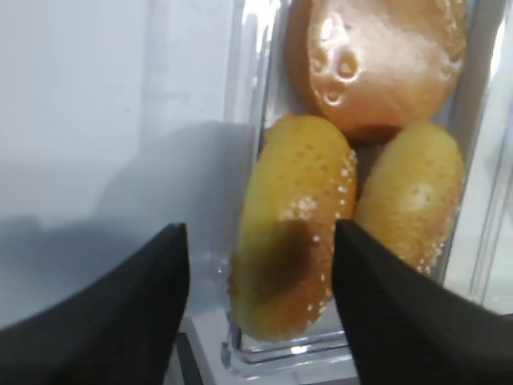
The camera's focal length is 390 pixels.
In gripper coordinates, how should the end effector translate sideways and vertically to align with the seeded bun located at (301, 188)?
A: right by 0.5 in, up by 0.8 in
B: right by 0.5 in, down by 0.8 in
A
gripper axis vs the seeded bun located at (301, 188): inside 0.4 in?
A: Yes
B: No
B
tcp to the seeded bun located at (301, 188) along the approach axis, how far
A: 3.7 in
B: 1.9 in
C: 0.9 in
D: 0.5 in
D
